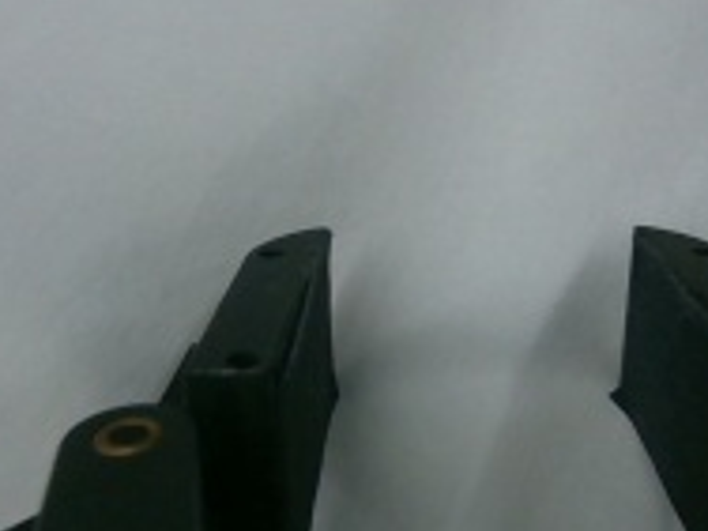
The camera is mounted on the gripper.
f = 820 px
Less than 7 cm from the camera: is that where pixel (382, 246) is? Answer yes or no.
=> No.
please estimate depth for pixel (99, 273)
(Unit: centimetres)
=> 11.0 cm.
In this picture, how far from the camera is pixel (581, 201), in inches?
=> 4.1 in.
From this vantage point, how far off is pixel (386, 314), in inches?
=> 3.9 in.
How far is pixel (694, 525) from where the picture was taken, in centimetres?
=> 7.8 cm.
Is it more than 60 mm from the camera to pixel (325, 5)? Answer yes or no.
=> Yes.
